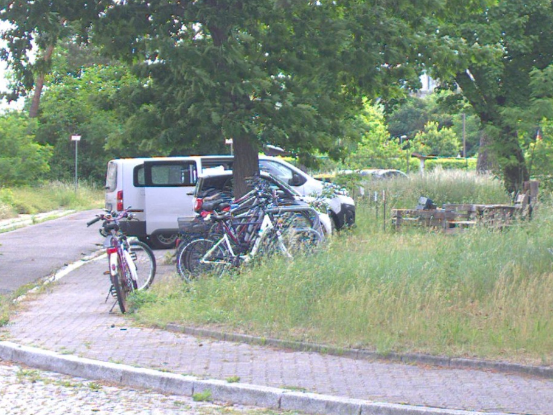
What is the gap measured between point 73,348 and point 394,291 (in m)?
3.53

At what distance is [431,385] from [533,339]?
4.59ft

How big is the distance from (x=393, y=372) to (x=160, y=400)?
1.85 meters

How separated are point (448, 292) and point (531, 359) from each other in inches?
164

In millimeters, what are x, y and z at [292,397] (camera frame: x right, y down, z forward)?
(104, 1258, 13944)

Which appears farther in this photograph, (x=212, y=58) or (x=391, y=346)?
(x=212, y=58)

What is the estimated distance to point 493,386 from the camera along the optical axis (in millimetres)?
14075

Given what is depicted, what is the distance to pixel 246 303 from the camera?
20.0 metres

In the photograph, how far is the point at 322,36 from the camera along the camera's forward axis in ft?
108

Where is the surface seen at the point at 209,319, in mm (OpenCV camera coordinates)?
(-597, 989, 18578)

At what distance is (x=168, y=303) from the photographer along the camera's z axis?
68.8ft

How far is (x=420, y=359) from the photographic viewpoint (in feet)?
50.7

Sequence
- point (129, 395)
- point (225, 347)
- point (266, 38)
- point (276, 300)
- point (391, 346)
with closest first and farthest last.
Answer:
point (129, 395), point (391, 346), point (225, 347), point (276, 300), point (266, 38)

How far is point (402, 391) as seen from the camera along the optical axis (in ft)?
45.8

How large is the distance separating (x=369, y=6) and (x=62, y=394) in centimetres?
2281

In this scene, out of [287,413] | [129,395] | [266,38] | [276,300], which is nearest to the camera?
[287,413]

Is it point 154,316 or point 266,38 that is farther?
point 266,38

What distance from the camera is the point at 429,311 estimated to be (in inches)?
680

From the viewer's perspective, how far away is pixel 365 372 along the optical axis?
1503 cm

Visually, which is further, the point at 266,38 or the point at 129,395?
the point at 266,38

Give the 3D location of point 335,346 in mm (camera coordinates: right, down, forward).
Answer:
(461, 1077, 16266)

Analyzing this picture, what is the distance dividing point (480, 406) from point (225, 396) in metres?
2.04

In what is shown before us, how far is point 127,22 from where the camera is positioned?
3442 cm
